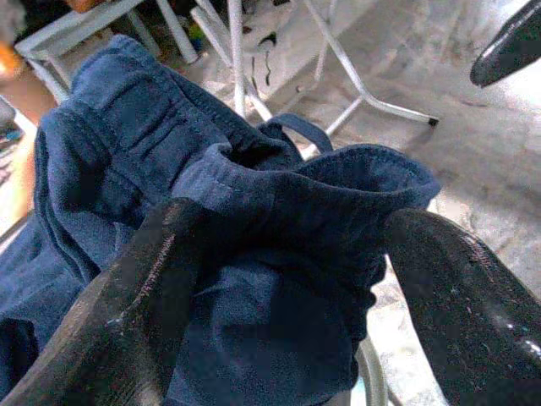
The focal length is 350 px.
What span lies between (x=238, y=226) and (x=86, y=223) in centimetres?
5.3

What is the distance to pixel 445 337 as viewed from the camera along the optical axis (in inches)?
2.90

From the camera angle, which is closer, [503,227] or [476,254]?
[476,254]

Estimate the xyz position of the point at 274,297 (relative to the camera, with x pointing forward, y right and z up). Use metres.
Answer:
(0.110, 0.000, -0.030)

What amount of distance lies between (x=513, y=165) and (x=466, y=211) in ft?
0.633

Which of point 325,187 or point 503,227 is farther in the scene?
point 503,227

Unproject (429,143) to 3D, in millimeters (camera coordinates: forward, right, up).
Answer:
(1013, 464, 178)

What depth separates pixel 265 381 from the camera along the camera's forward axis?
109mm

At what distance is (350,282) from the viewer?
0.439 feet

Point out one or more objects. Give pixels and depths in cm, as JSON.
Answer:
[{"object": "navy garment", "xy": [254, 220], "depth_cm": 10.7}]

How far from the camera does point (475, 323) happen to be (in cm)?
6.4

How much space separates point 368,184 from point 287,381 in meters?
0.078

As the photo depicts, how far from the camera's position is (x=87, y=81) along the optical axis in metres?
0.120

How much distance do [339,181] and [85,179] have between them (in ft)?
0.304

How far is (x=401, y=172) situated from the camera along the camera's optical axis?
135 millimetres

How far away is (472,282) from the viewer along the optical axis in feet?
0.214

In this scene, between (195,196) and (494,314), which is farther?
(195,196)

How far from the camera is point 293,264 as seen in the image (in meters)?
0.116
